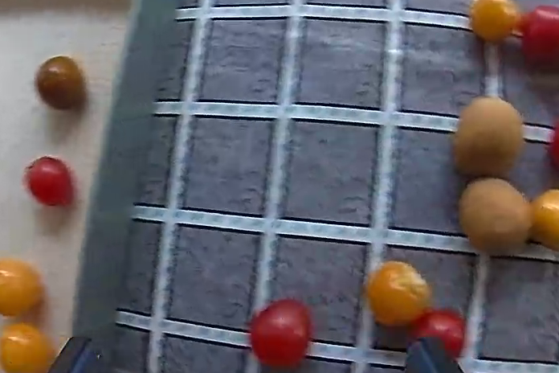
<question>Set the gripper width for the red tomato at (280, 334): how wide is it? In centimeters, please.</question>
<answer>2 cm</answer>
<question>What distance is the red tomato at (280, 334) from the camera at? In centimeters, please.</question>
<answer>16 cm</answer>
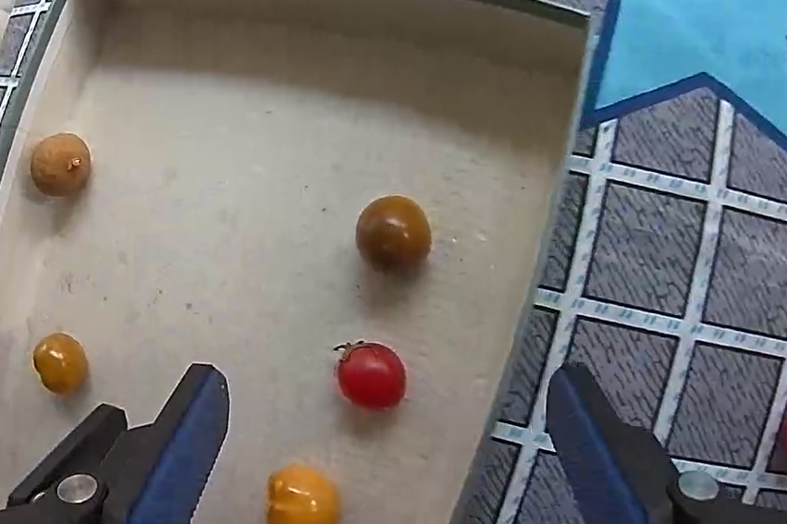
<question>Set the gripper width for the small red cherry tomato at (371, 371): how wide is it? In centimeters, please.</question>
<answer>2 cm</answer>
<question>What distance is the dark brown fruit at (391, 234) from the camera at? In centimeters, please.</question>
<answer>16 cm</answer>
